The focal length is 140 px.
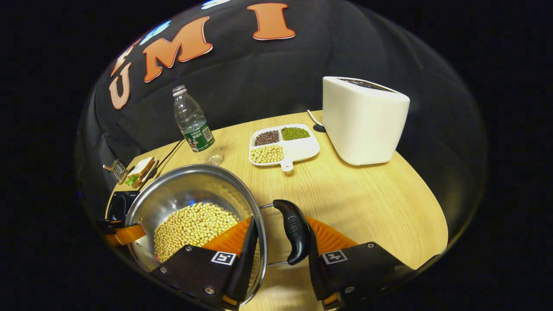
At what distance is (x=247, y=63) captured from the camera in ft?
1.198

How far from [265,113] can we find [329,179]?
0.405m

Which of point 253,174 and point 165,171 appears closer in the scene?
point 253,174

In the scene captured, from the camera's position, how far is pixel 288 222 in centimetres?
11.1

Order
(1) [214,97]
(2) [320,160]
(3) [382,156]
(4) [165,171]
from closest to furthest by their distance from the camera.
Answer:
(3) [382,156]
(2) [320,160]
(4) [165,171]
(1) [214,97]

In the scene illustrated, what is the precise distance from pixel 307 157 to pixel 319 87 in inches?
15.17

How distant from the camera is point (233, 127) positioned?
45.1 centimetres

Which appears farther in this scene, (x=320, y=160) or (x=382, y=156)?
(x=320, y=160)

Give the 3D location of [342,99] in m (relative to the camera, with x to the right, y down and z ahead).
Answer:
(0.104, -0.106, 0.184)

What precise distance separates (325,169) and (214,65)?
52.2cm

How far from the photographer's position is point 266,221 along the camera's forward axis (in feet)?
0.589

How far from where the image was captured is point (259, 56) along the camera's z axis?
0.351m

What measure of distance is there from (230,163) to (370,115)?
290 millimetres

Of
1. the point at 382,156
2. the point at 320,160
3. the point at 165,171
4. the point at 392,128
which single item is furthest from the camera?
the point at 165,171

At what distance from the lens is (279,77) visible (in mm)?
419

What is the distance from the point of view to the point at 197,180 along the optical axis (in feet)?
0.644

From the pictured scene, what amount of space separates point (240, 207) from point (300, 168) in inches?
5.11

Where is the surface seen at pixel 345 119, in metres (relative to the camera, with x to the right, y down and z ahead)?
(0.107, -0.070, 0.191)

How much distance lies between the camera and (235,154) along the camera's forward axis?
0.323 m

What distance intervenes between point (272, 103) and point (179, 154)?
0.396 m

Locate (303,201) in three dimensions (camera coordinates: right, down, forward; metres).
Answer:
(0.039, 0.071, 0.195)

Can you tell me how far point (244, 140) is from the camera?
0.364 metres

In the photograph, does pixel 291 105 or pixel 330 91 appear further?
pixel 291 105
